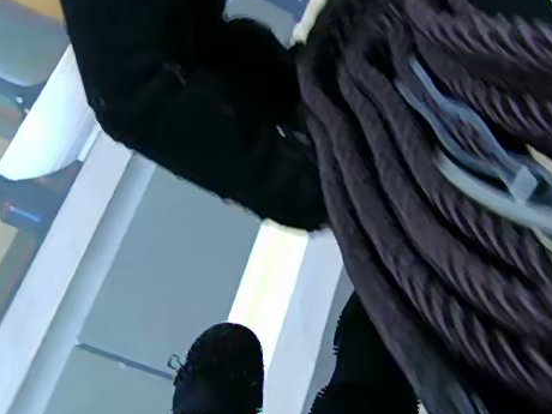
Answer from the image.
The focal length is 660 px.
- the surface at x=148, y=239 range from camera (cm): 46.1
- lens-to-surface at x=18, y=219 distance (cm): 43.8
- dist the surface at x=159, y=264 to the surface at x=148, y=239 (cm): 1.9
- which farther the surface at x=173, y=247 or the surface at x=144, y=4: surface at x=173, y=247
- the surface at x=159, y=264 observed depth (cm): 45.8
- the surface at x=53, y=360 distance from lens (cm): 41.7
